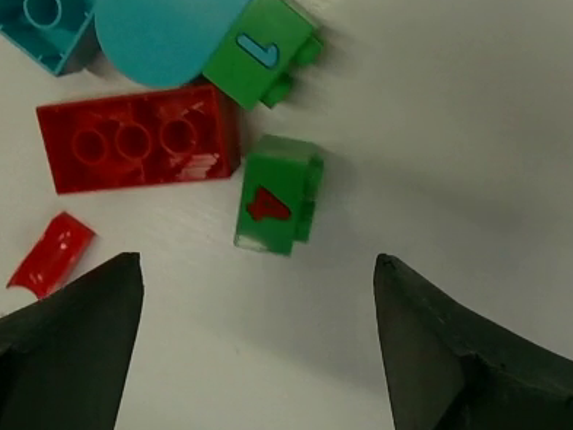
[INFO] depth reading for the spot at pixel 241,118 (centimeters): 20.3
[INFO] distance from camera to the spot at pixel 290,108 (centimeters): 20.0
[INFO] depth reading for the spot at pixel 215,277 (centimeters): 22.6
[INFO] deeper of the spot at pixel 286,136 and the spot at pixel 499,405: spot at pixel 286,136
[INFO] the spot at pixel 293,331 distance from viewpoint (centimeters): 23.0
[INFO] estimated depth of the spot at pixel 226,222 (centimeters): 21.8
